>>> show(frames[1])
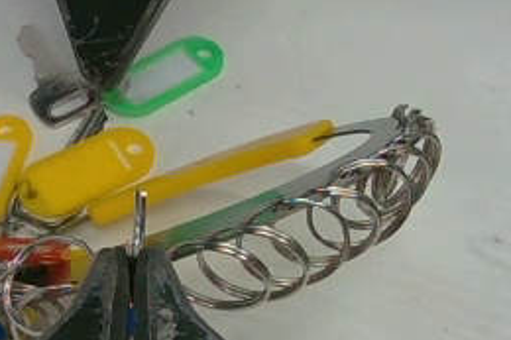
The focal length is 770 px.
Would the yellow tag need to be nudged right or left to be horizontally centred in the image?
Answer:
Right.
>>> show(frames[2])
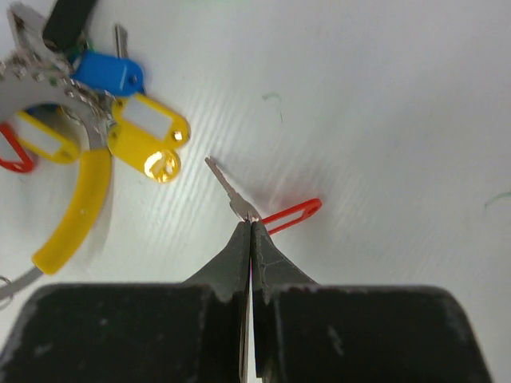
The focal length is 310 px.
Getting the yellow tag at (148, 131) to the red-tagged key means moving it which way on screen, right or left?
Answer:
Right.
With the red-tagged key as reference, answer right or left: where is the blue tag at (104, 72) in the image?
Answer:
Left.
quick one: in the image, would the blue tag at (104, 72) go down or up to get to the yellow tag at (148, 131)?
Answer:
Down.
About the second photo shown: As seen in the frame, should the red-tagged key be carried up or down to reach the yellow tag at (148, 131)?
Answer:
Up.
